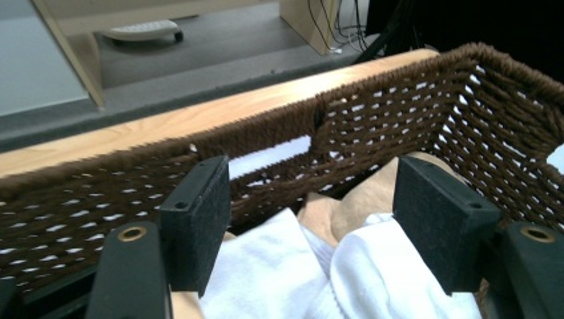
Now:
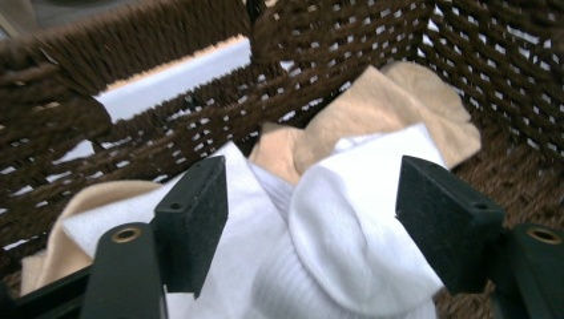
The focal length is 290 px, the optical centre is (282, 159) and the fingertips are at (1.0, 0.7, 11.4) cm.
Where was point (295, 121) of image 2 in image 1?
[333, 192]
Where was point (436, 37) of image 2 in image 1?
[450, 138]
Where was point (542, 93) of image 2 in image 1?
[531, 195]
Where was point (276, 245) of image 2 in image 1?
[319, 292]
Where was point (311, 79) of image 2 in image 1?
[350, 163]
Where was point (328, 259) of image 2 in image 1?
[361, 307]
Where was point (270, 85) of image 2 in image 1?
[320, 168]
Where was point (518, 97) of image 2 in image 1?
[514, 195]
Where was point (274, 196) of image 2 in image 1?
[317, 253]
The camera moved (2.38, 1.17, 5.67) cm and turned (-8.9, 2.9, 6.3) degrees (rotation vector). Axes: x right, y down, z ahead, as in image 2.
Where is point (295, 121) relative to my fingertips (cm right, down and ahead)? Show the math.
Same point in image 1: (333, 192)
Lens distortion: small
With the camera's turn undone = (333, 192) rotated by (8.9, -2.9, -6.3) degrees = (319, 142)
Shift in x = 319 - 295 = 24 px
Pixels from centre = 319 - 282 = 37 px
Depth = (focal length × move right - pixels from centre × move ahead) / shift = (290 × 2.38 - 37 × 5.67) / 24 = (690.2 - 209.79) / 24 = 480.41 / 24 = 20.0 cm
Right of the camera = (x - centre x) × depth / focal length = (295 - 282) × 20.0 / 290 = 0.9 cm
Down from the camera = (y - centre y) × depth / focal length = (121 - 159) × 20.0 / 290 = -2.6 cm
From the fingertips = (right, down, depth) - fingertips = (0.9, -2.6, 20.0) - (1.0, 0.7, 11.4) = (-0.1, -3.3, 8.6) cm
Between the fingers? no
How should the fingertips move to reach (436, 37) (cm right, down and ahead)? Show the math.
Same point in image 1: (450, 138)
Lens distortion: small
With the camera's turn undone = (450, 138) rotated by (8.9, -2.9, -6.3) degrees = (430, 75)
Shift in y = 75 - 37 = 38 px
Pixels from centre = 75 - 159 = -84 px
Depth = (focal length × move down - pixels from centre × move ahead) / shift = (290 × 1.17 - (-84) × 5.67) / 38 = (339.3 - (-476.28)) / 38 = 815.58 / 38 = 21.5 cm
Right of the camera ≈ 11.6 cm
Down from the camera ≈ -9.1 cm
From the fingertips = (right, down, depth) - fingertips = (11.6, -9.1, 21.5) - (1.0, 0.7, 11.4) = (10.6, -9.8, 10.1) cm
Between the fingers? no
